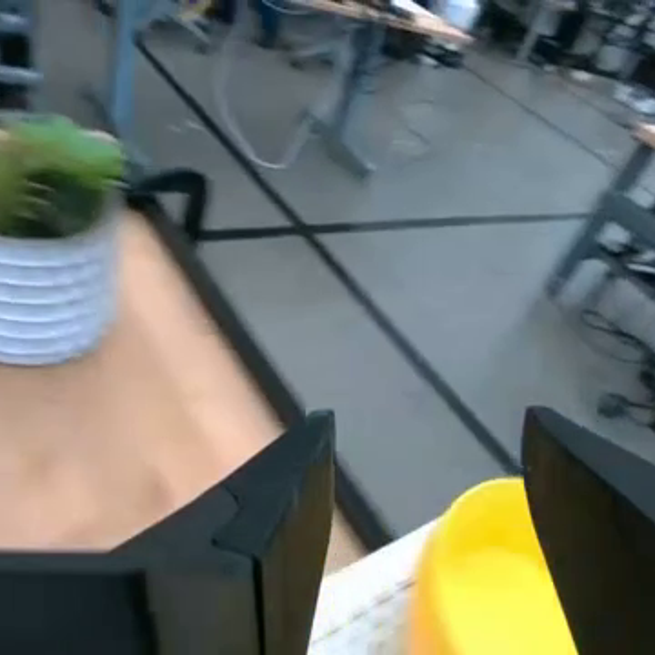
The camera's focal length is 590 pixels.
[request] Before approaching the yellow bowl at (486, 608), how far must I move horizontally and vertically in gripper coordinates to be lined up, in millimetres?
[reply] The gripper should go 47 millimetres right and 172 millimetres down.
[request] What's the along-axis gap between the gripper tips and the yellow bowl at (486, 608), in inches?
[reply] About 4.9 inches.
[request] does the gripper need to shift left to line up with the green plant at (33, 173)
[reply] yes
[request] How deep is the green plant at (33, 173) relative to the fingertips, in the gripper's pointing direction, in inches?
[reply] Around 12.7 inches to go.
